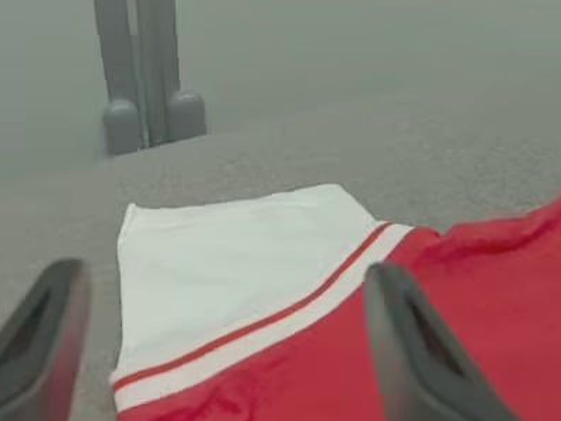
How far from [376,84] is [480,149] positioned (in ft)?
1.50

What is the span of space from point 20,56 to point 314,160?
37.1 cm

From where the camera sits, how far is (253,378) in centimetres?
27.4

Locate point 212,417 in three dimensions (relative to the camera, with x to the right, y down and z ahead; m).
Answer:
(-0.026, 0.080, 0.259)

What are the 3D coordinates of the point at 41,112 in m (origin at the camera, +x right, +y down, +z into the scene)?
(-0.244, -0.101, 0.684)

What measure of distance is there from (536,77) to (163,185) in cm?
28.4

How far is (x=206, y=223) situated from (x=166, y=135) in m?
0.43

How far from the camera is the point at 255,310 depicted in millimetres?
299

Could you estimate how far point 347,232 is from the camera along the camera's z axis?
34.4cm

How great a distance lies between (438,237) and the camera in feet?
1.10

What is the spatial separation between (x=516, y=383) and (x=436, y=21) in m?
0.65

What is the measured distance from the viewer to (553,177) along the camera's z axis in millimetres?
402

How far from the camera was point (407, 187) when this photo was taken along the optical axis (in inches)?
15.39

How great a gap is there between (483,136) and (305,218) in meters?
0.15

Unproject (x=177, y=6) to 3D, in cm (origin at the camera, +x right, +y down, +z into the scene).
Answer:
(-10.3, -20.2, 68.2)

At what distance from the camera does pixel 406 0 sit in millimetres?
812

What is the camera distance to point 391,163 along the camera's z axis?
411 millimetres

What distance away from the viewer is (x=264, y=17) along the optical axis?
73.6 centimetres
